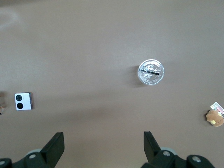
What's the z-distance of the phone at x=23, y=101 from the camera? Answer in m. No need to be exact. 0.66 meters.
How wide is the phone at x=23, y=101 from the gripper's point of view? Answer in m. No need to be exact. 0.08 meters.
